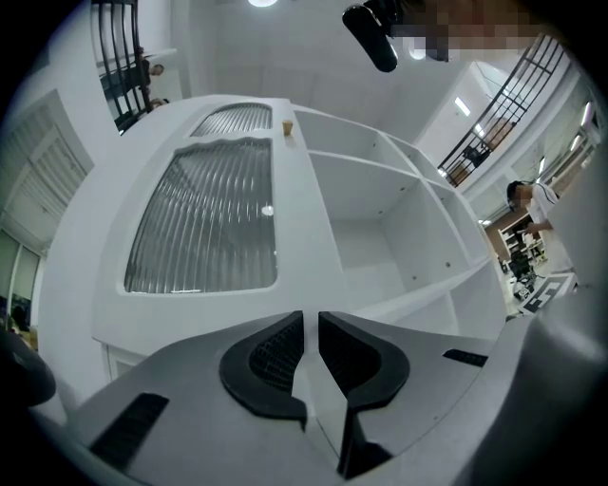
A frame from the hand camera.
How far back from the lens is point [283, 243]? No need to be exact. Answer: About 13 centimetres.
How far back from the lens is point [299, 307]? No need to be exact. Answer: About 11 centimetres.
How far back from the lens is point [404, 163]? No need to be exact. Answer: About 41 centimetres.
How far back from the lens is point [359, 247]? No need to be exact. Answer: About 48 centimetres.
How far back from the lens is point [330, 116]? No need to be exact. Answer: About 43 centimetres.
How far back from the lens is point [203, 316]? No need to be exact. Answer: About 10 centimetres.
